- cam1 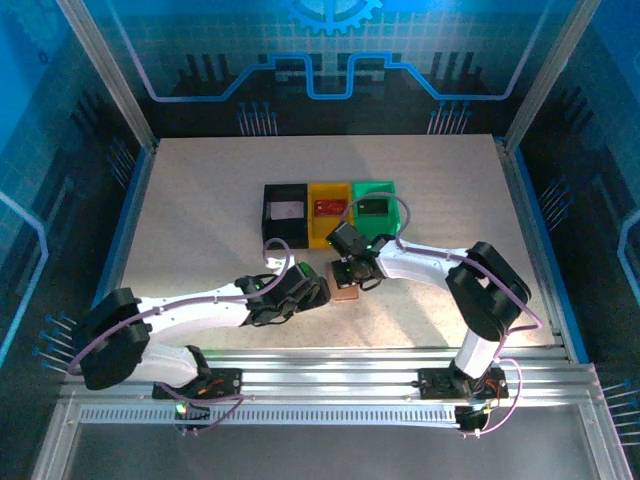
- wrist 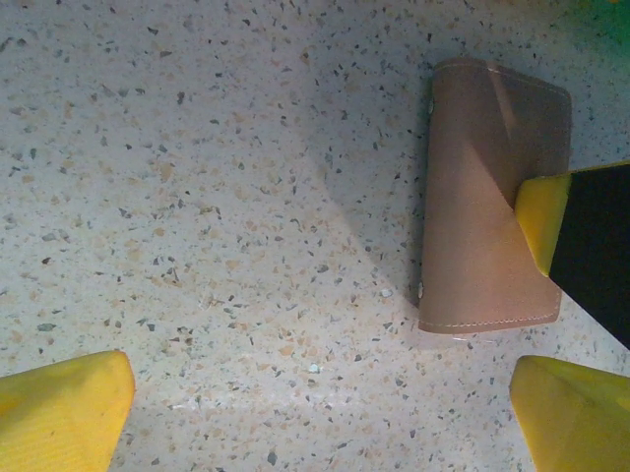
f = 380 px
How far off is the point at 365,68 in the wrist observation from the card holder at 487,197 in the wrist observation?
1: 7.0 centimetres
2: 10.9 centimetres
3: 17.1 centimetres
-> 1
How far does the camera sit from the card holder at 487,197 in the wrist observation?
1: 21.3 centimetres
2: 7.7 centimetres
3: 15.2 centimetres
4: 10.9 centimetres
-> 3
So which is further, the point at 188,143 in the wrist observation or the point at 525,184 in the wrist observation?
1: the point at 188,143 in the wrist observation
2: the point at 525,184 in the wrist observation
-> 2
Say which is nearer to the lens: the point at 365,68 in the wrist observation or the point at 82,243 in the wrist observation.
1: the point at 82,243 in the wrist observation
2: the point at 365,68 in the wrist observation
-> 1
